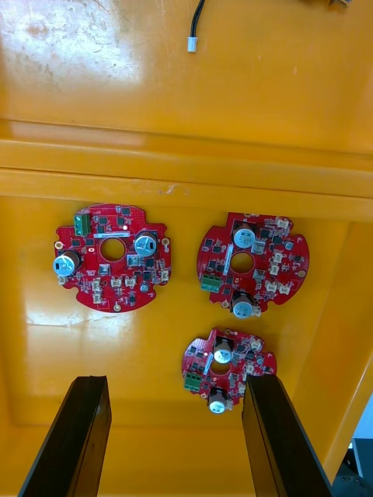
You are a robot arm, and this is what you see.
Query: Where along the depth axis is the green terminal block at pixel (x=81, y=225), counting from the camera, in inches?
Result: 9.0 in
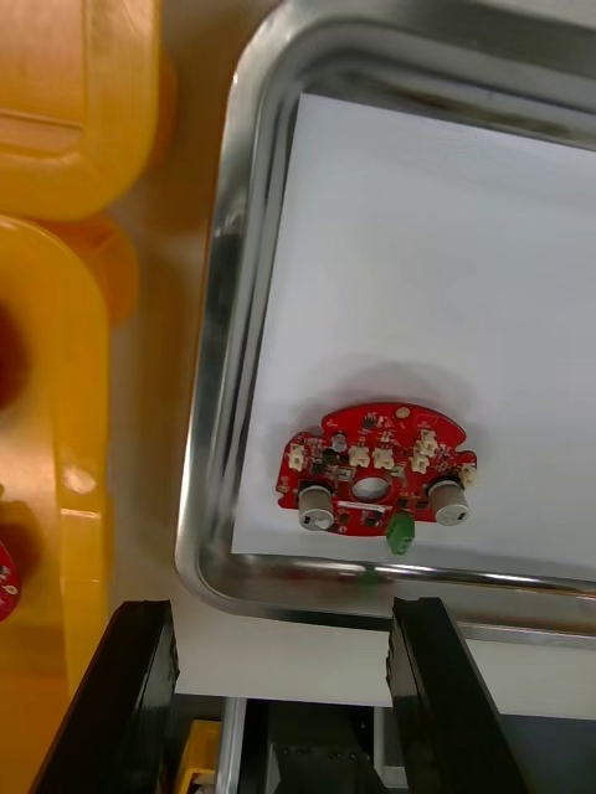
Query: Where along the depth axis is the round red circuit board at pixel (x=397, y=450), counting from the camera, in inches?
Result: 8.6 in
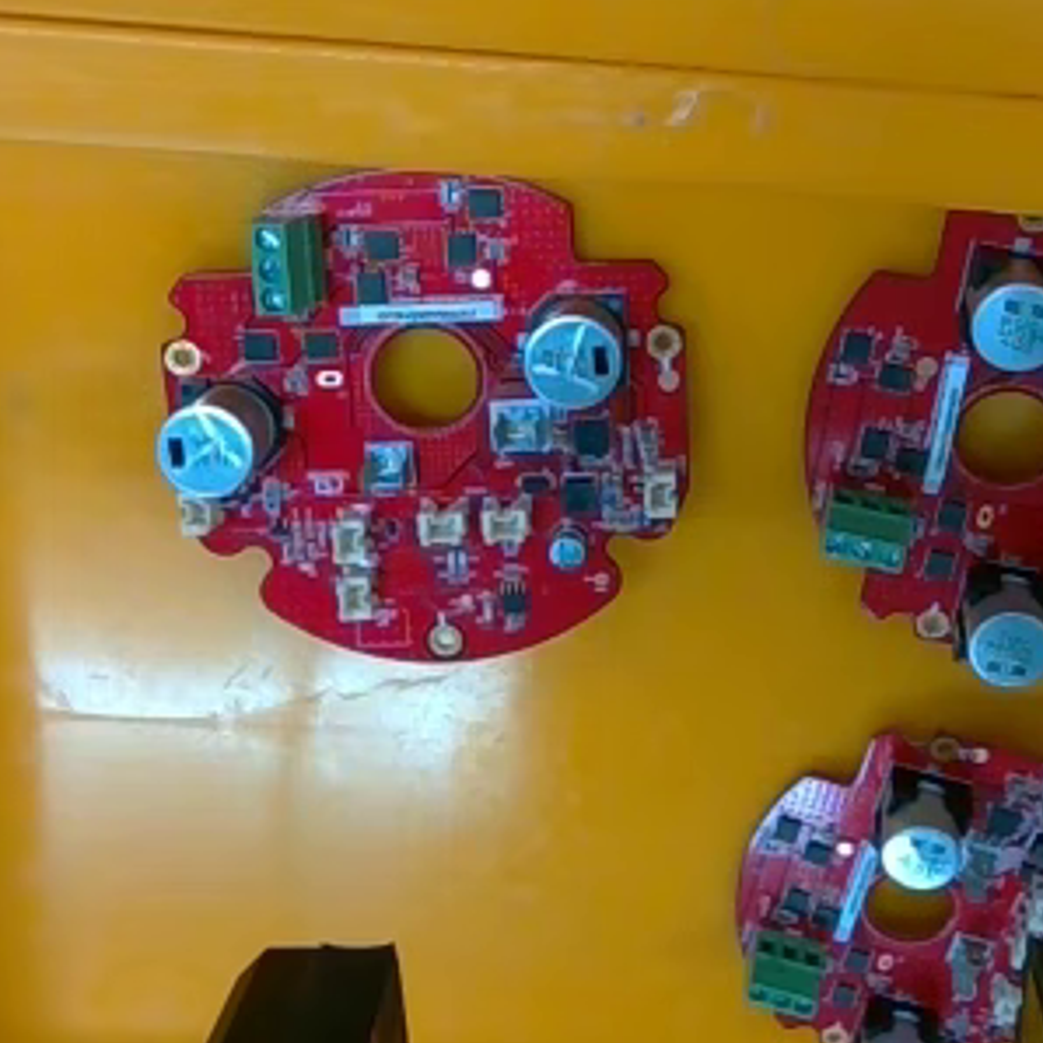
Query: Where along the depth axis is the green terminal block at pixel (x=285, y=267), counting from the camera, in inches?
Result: 9.0 in
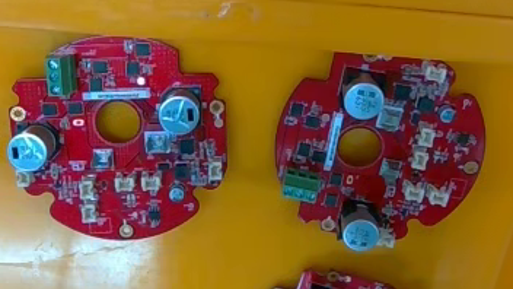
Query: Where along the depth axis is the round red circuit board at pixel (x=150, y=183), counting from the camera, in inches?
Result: 9.8 in
